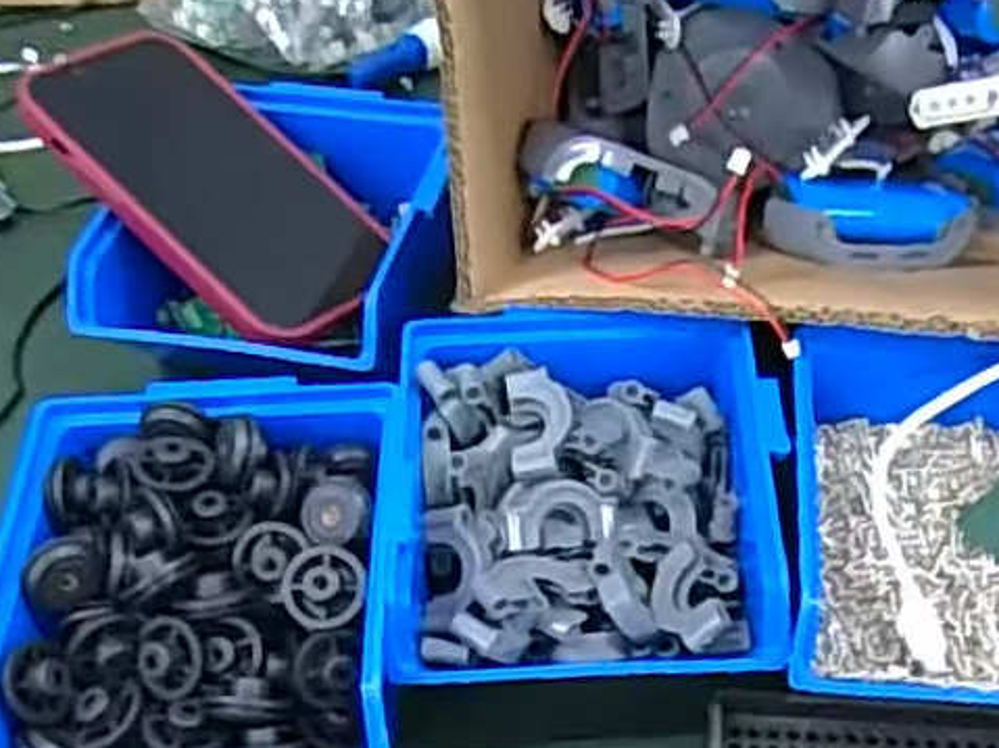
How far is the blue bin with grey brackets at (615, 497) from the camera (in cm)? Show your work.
Edges: (395, 571), (789, 571)
Real size ≈ 12.6 cm
Size in the image = 789 - 395 = 394 px
Focal length ≈ 1290 px
Distance = focal length · real size / size in the image = 1290 · 12.6 / 394 = 41.3 cm
